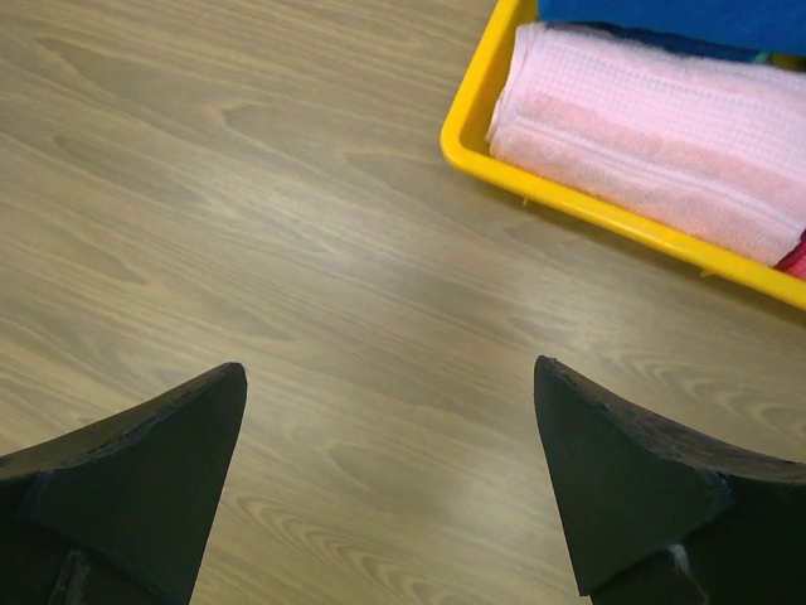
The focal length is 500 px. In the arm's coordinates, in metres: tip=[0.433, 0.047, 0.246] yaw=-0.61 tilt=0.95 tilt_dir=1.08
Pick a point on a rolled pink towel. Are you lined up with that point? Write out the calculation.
Rolled pink towel: pixel (655, 140)
Spot straight below the gripper: (449, 351)
Error right in the image: about 0.120 m
Error up in the image: about 0.113 m
Image right, in the arm's axes = (cos(yaw), sin(yaw)) = (cos(-0.61), sin(-0.61)) = (0.820, -0.573)
Image up, in the arm's axes = (-sin(yaw), cos(yaw)) = (0.573, 0.820)
Move = error right * image right + error up * image up = 0.120 * (0.820, -0.573) + 0.113 * (0.573, 0.820) = (0.163, 0.024) m
Target = tip + move = (0.433, 0.047) + (0.163, 0.024) = (0.596, 0.071) m
Length of the move = sqrt(0.163^2 + 0.024^2) = 0.165 m
Lined up (within 0.02 m)? 0.165 >= 0.02, so no
